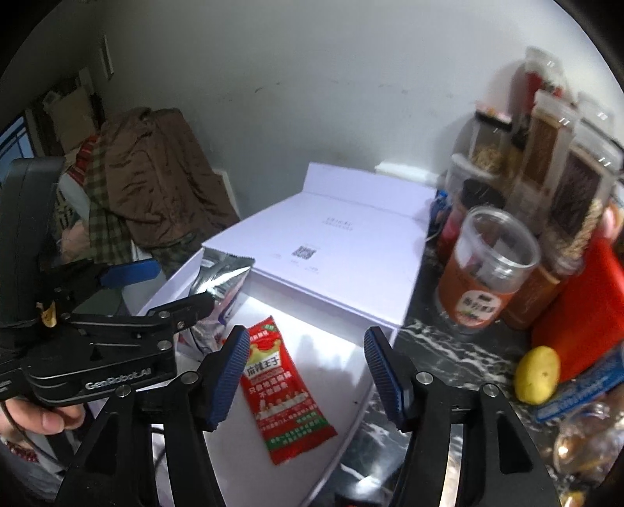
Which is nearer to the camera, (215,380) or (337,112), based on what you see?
(215,380)

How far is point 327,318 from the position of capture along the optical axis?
214 mm

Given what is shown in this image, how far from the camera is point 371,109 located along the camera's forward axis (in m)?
0.342

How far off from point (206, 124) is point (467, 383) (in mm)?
877

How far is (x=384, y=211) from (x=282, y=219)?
0.160m

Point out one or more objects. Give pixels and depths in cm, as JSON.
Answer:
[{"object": "crowded jars", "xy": [484, 269], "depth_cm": 16.3}, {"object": "dark marbled worktop", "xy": [437, 339], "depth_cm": 21.7}]

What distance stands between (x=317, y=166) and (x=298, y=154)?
0.498 feet

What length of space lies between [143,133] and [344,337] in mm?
741

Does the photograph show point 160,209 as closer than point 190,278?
No

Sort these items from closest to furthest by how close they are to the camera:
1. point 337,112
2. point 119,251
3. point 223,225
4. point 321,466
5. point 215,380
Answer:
point 215,380 < point 321,466 < point 337,112 < point 119,251 < point 223,225

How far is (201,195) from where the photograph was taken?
0.704 m

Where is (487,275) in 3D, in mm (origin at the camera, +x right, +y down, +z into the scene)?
(152, 7, 162)

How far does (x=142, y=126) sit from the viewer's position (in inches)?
19.38

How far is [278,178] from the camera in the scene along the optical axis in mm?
611

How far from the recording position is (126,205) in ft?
1.655

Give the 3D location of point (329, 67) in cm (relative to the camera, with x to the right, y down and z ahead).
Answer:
(3.9, -36.0, 32.2)

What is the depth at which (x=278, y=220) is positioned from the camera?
30.8cm

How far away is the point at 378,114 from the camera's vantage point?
0.342m
